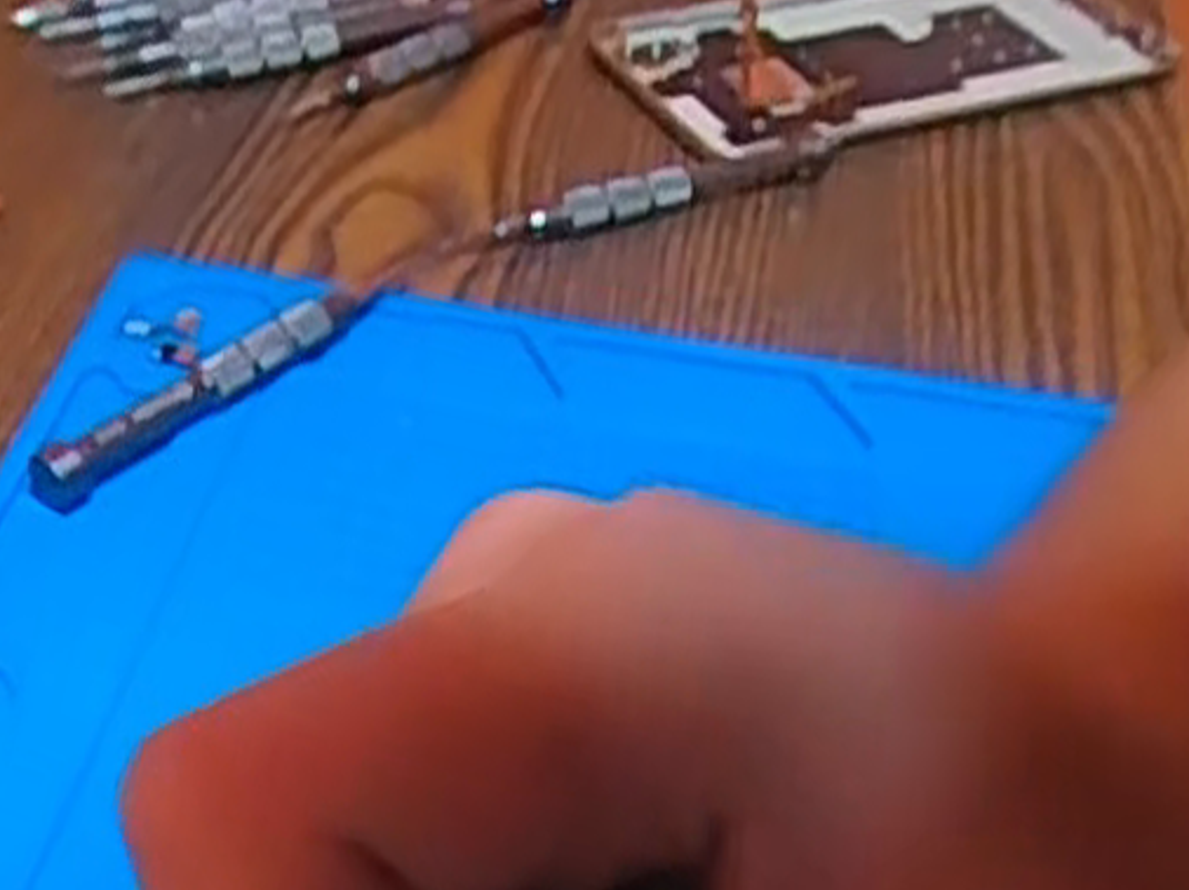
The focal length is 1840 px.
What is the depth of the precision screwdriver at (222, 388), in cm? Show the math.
Edge pixels: (38, 500), (374, 290)
Physical size parallel to the image plane ≈ 8.1 cm
Apparent size = √((374 − 38)² + (500 − 290)²) = 396 px
Distance = focal length × physical size ÷ apparent size = 1840 × 8.1 ÷ 396 = 37.6 cm
